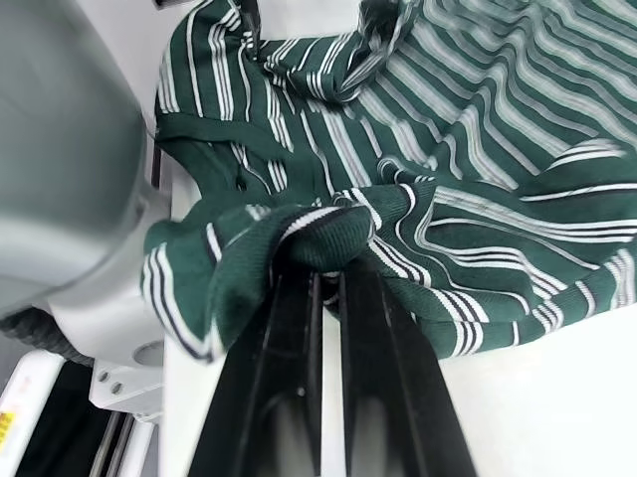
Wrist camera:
the surface at column 231, row 185 depth: 20.0 cm
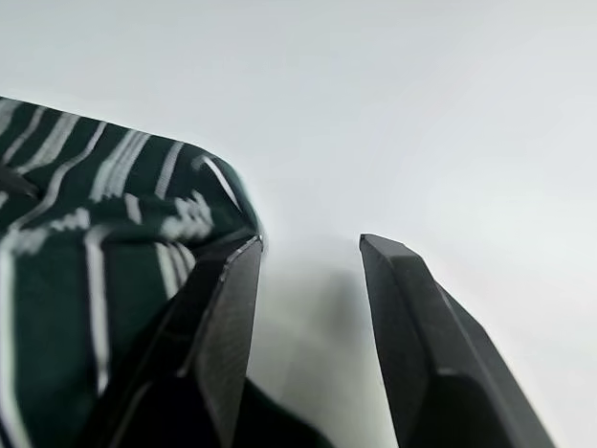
the surface at column 227, row 292 depth: 6.5 cm
